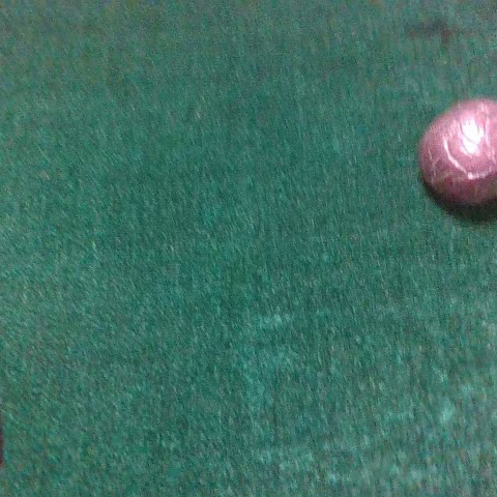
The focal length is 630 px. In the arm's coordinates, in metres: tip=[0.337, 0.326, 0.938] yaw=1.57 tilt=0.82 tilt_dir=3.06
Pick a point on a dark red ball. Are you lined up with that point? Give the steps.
Dark red ball: pixel (473, 151)
Going straight down, the gripper lands at: (205, 480)
Error right in the image ≈ 0.147 m
Error up in the image ≈ 0.169 m
Image right, in the arm's axes = (cos(yaw), sin(yaw)) = (cos(1.57), sin(1.57)) = (0.001, 1.000)
Image up, in the arm's axes = (-sin(yaw), cos(yaw)) = (-1.000, 0.001)
Move = error right × image right + error up × image up = 0.147 × (0.001, 1.000) + 0.169 × (-1.000, 0.001) = (-0.169, 0.147) m
Target = tip + move = (0.337, 0.326) + (-0.169, 0.147) = (0.168, 0.473) m
Length of the move = √((-0.169)² + 0.147²) = 0.224 m
Lined up (within 0.02 m)? 0.224 ≥ 0.02, so no
